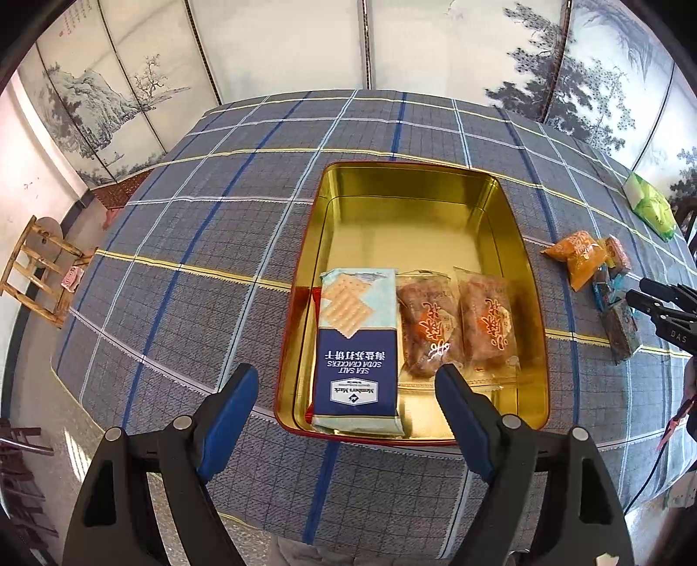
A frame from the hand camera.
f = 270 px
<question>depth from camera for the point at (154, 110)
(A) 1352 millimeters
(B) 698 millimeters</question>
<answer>B</answer>
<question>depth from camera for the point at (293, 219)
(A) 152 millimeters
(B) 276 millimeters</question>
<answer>B</answer>
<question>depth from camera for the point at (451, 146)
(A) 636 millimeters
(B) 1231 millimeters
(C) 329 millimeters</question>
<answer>C</answer>
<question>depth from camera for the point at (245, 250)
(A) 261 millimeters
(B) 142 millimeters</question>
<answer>A</answer>
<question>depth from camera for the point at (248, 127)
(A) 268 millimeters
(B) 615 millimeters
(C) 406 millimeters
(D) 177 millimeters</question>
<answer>C</answer>
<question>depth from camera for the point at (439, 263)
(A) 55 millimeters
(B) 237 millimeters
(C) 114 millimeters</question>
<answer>B</answer>
